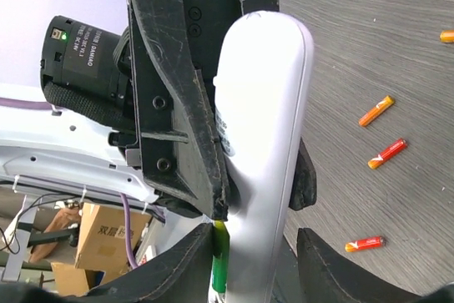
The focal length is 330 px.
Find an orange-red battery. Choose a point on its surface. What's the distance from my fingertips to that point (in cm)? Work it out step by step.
Where the fingertips would meet: pixel (254, 231), depth ≈ 14.9 cm
Orange-red battery: pixel (373, 242), depth ≈ 31.9 cm
Ahead = object depth - fingertip depth = 31.9 - 14.9 = 17.0 cm
Right of the fingertips ≈ 11.3 cm
Down from the fingertips ≈ 3.2 cm
Total distance = √(ahead² + right² + down²) = √(17.0² + 11.3² + 3.2²) = 20.7 cm
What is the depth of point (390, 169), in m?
0.33
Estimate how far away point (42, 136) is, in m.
0.31
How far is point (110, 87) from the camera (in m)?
0.22
